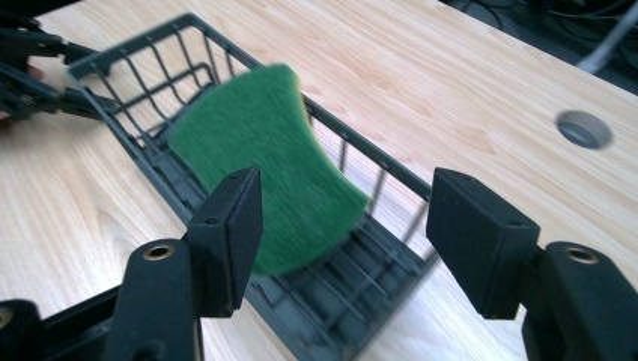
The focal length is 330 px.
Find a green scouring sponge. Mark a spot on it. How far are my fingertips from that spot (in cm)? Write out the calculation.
Where the fingertips would meet: pixel (344, 199), depth ≈ 11.2 cm
Green scouring sponge: pixel (243, 130), depth ≈ 16.4 cm
Ahead = object depth - fingertip depth = 16.4 - 11.2 = 5.2 cm
Right of the fingertips ≈ -4.7 cm
Down from the fingertips ≈ -3.2 cm
Distance = √(ahead² + right² + down²) = √(5.2² + (-4.7)² + (-3.2)²) = 7.7 cm
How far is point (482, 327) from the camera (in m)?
0.22
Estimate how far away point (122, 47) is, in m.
0.21
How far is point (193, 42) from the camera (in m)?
0.38
